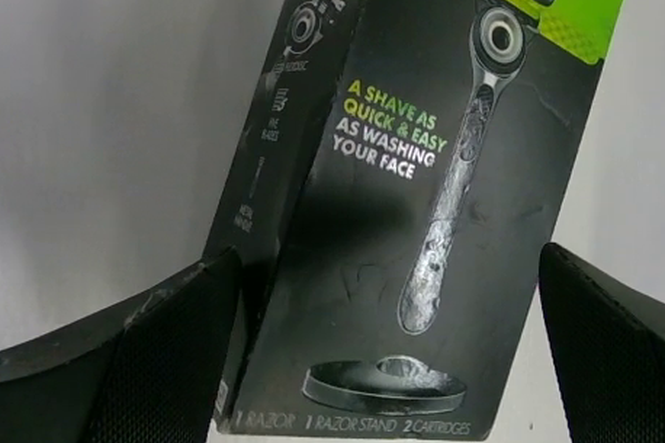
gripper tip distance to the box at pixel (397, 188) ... 2 cm
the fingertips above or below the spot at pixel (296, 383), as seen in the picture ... above
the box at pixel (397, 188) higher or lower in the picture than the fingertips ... higher
